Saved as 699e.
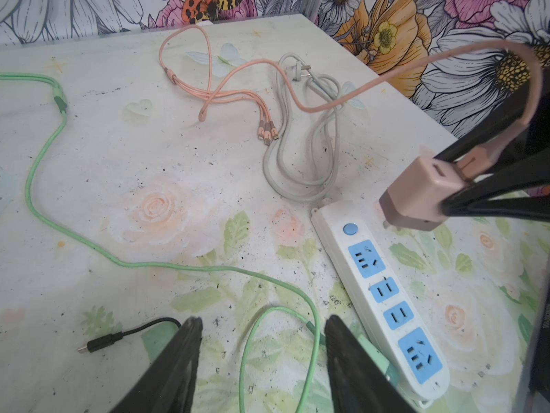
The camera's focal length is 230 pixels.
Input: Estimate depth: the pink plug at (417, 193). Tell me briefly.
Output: Approximately 15.9 centimeters.
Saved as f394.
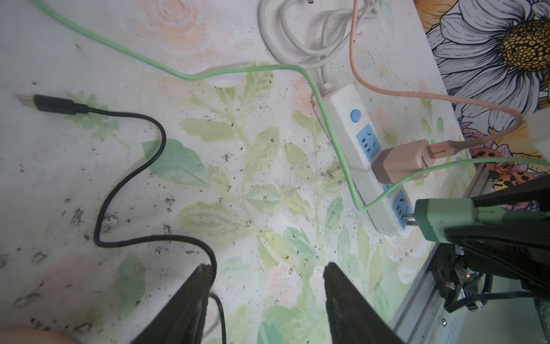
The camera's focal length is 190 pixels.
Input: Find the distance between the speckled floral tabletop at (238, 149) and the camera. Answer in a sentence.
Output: It's about 17.9 centimeters away.
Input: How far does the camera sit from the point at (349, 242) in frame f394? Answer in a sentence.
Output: The depth is 22.8 centimeters.
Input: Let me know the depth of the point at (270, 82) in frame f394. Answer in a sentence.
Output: The depth is 21.0 centimeters.
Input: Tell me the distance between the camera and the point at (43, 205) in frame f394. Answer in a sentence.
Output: That's 11.4 centimeters.
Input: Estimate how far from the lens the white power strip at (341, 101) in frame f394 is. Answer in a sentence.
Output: That's 21.7 centimeters.
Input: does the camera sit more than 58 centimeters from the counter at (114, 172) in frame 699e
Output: No.
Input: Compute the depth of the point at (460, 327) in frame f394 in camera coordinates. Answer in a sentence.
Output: It's roughly 31.1 centimeters from the lens.
